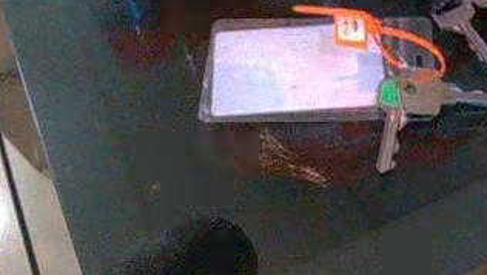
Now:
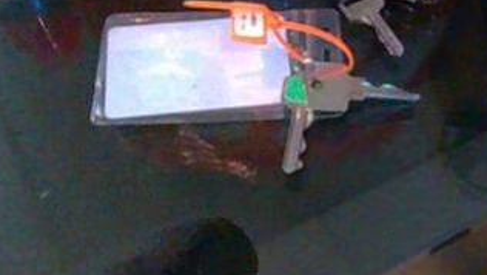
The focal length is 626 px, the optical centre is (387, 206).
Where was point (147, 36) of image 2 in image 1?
[252, 40]
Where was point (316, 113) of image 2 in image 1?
[409, 116]
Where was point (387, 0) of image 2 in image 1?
[478, 9]
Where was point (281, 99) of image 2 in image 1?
[376, 102]
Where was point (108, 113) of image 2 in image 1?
[214, 111]
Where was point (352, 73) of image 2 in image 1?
[443, 78]
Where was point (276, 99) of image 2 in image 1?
[372, 102]
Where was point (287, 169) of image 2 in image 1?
[380, 168]
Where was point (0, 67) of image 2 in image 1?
[115, 67]
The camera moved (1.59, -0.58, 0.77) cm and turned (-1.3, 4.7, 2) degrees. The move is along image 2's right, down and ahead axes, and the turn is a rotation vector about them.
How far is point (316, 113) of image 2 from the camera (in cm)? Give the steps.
In image 1: (409, 116)
Lens distortion: small
Corrected for the turn = (409, 116) rotated by (1.3, -4.7, -2) degrees = (354, 102)
Parallax in x = 354 - 316 = 38 px
Pixels from centre = 354 - 387 = -33 px
Depth = (focal length * move right - pixels from centre * move ahead) / parallax = (626 * 1.59 - (-33) * 0.77) / 38 = (995.34 - (-25.41)) / 38 = 1020.75 / 38 = 26.9 cm
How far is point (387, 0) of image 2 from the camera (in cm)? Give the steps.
In image 1: (478, 9)
Lens distortion: small
Corrected for the turn = (478, 9) rotated by (1.3, -4.7, -2) degrees = (419, -7)
Parallax in x = 419 - 387 = 32 px
Pixels from centre = 419 - 387 = 32 px
Depth = (focal length * move right - pixels from centre * move ahead) / parallax = (626 * 1.59 - 32 * 0.77) / 32 = (995.34 - 24.64) / 32 = 970.7 / 32 = 30.3 cm
